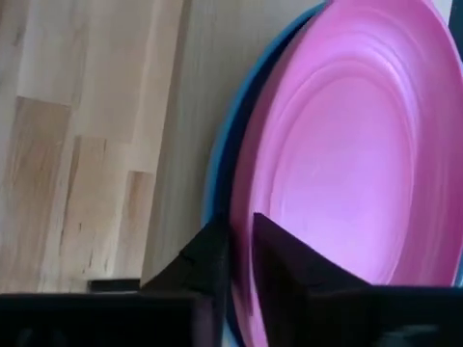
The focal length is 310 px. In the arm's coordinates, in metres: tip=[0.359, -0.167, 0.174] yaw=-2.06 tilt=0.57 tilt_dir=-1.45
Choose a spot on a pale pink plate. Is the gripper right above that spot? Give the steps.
Pale pink plate: pixel (355, 167)
Where the gripper would land: (196, 212)
Error right in the image ≈ 0.082 m
Error up in the image ≈ 0.020 m
Image right, in the arm's axes = (cos(yaw), sin(yaw)) = (cos(-2.06), sin(-2.06)) = (-0.470, -0.883)
Image up, in the arm's axes = (-sin(yaw), cos(yaw)) = (0.883, -0.470)
Move = error right × image right + error up × image up = 0.082 × (-0.470, -0.883) + 0.020 × (0.883, -0.470) = (-0.021, -0.082) m
Target = tip + move = (0.359, -0.167) + (-0.021, -0.082) = (0.338, -0.249) m
Length of the move = √((-0.021)² + (-0.082)²) = 0.085 m
Lined up (within 0.02 m)? 0.085 ≥ 0.02, so no
